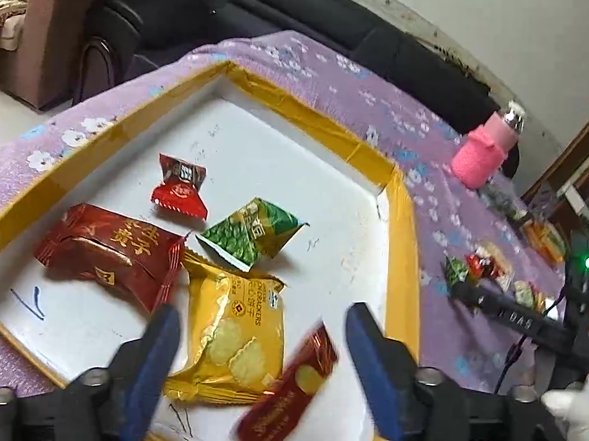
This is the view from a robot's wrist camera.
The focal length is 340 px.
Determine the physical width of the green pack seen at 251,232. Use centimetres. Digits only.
4.5

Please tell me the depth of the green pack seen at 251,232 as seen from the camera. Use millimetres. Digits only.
203

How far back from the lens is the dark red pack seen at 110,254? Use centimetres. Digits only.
14.8

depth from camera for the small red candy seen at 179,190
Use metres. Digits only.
0.215

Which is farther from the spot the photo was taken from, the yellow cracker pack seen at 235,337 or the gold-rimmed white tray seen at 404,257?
gold-rimmed white tray

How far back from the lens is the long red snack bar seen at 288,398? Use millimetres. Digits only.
167

